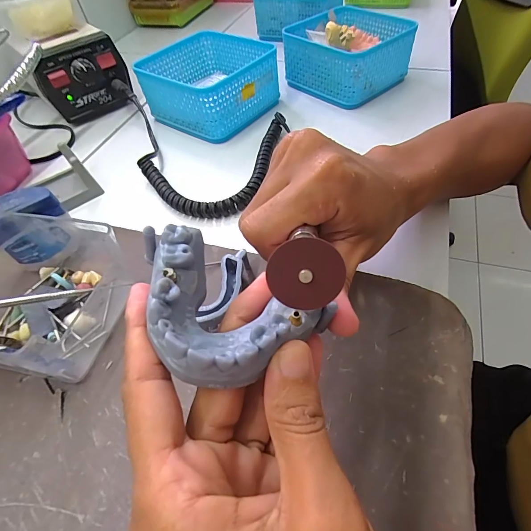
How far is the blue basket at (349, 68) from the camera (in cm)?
43.7
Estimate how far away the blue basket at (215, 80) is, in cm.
41.1
